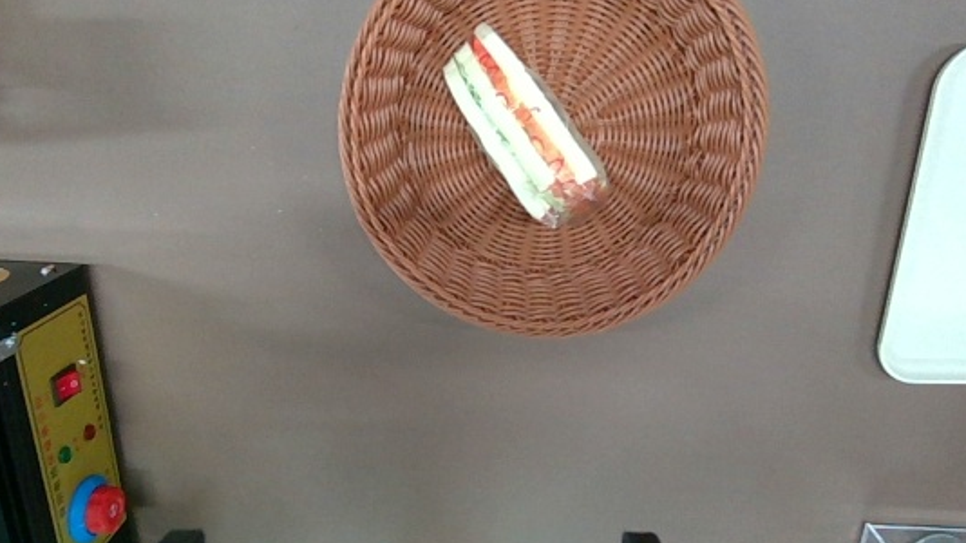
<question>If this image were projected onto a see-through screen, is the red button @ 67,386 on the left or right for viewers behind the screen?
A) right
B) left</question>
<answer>A) right</answer>
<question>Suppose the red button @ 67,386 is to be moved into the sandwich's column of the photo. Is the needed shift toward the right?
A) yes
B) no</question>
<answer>A) yes</answer>
